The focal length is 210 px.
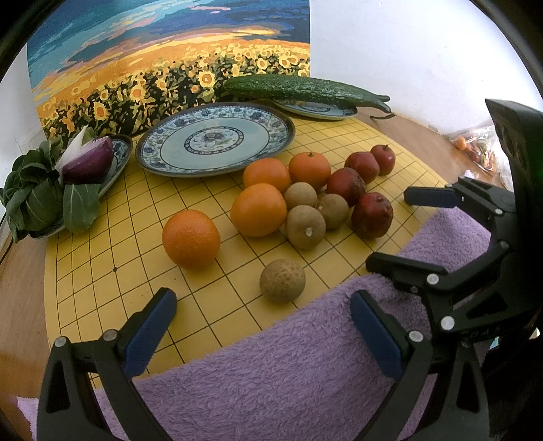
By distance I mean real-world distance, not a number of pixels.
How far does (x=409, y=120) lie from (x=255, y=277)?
1.676 ft

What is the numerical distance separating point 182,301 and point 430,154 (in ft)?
1.339

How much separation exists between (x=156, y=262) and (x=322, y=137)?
0.736 feet

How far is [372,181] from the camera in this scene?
0.598ft

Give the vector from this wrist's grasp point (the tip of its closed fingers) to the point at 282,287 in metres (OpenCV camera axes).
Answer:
(0.010, -0.007, -0.031)

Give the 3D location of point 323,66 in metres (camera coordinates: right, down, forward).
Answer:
(0.132, -0.356, 0.331)

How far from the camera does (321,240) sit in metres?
0.127

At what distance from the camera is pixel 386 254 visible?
11.0 cm

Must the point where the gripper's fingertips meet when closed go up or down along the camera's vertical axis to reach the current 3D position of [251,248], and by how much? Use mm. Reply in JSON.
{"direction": "up", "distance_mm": 23}

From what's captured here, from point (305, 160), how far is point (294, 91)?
17.7cm

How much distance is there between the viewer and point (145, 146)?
19.3 centimetres

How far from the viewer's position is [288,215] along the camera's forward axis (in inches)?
4.94

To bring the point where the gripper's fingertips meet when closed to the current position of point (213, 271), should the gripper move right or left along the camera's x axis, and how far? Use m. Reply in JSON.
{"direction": "left", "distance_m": 0.030}

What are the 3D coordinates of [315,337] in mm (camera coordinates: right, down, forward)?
(28, 55, 95)

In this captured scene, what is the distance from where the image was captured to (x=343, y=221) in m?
0.135

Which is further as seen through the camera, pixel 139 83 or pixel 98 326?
pixel 139 83

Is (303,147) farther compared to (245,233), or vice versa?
(303,147)

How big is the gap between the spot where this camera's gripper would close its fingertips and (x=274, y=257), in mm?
19

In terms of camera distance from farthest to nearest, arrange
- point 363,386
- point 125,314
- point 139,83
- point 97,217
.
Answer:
point 139,83, point 97,217, point 125,314, point 363,386

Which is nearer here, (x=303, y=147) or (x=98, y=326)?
(x=98, y=326)

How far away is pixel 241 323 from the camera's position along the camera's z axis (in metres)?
0.106

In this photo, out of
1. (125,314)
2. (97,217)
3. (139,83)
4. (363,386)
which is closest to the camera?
(363,386)

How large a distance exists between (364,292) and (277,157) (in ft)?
0.496

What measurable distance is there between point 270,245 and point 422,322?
0.116m

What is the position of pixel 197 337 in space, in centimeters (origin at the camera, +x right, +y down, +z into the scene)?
(-3.6, 5.8, 10.0)

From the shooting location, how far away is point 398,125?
314 millimetres

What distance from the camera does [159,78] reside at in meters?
0.215
